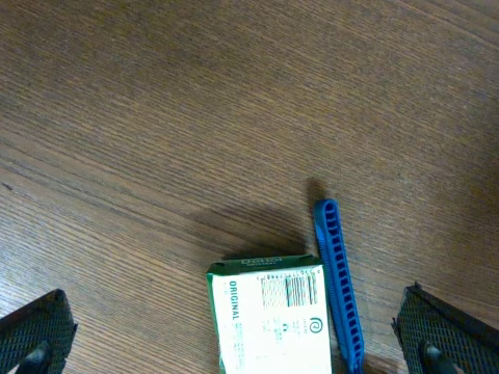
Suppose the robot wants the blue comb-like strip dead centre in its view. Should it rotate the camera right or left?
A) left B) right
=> B) right
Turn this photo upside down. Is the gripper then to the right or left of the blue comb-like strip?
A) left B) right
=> B) right
